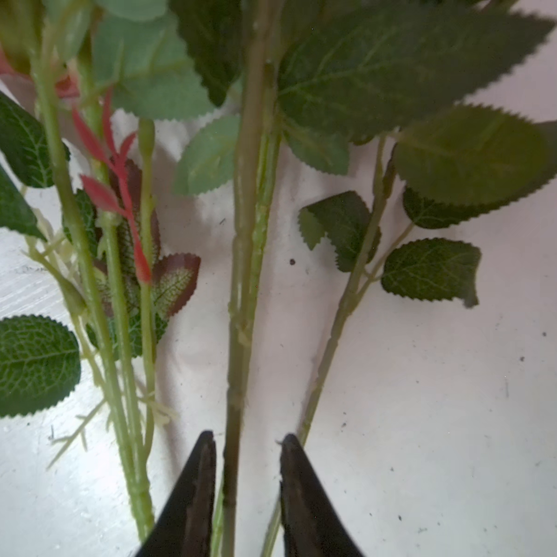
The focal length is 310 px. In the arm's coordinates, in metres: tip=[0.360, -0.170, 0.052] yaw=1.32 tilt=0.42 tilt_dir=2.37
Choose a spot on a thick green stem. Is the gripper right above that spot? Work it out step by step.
Thick green stem: at (383, 180)
Spot straight below the gripper: (224, 387)
Error right in the picture ≈ 0.063 m
Error up in the picture ≈ 0.081 m
Picture right, in the arm's axes = (cos(yaw), sin(yaw)) = (cos(1.32), sin(1.32)) = (0.248, 0.969)
Picture up, in the arm's axes = (-sin(yaw), cos(yaw)) = (-0.969, 0.248)
Move = error right × picture right + error up × picture up = 0.063 × (0.248, 0.969) + 0.081 × (-0.969, 0.248) = (-0.063, 0.081) m
Target = tip + move = (0.360, -0.170) + (-0.063, 0.081) = (0.297, -0.089) m
Distance to move = √((-0.063)² + 0.081²) = 0.103 m
Lined up (within 0.02 m)? 0.103 ≥ 0.02, so no
